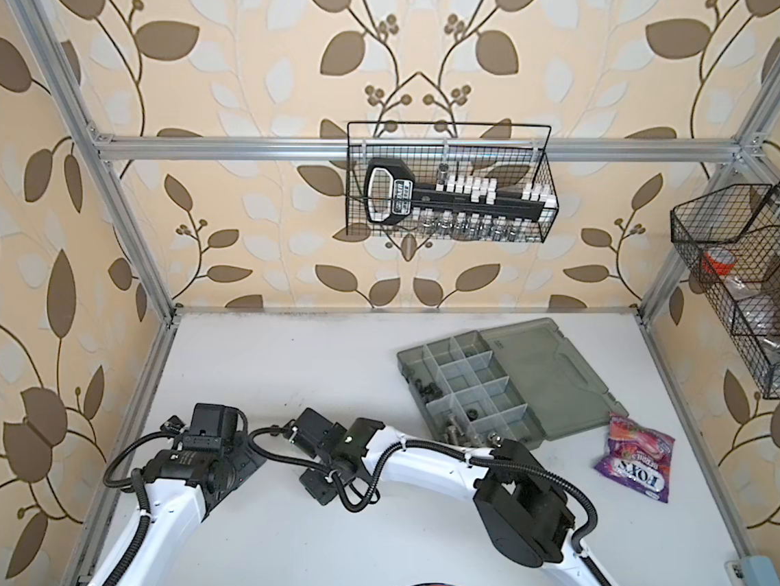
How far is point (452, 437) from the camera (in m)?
0.983
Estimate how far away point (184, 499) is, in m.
0.542
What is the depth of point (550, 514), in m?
0.590
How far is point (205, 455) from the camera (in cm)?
59.7
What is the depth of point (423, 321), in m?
1.214
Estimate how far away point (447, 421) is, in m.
1.017
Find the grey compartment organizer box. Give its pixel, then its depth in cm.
(528, 377), 109.8 cm
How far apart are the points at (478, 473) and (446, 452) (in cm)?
4.9
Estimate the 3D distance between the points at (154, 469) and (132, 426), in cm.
58.4
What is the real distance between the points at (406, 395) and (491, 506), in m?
0.544
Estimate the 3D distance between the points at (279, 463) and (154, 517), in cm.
22.8
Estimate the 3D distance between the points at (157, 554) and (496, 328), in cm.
87.1
